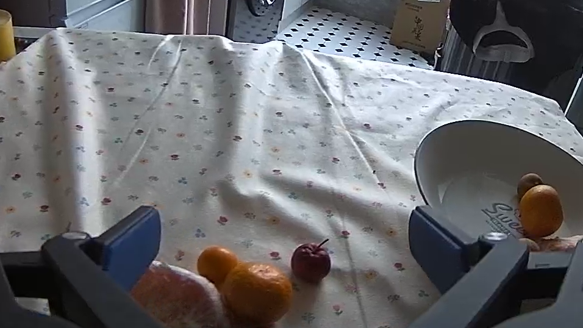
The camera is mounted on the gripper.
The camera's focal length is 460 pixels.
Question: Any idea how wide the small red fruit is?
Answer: 1.0 inches

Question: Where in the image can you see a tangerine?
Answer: (258, 292)

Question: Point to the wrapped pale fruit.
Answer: (176, 299)

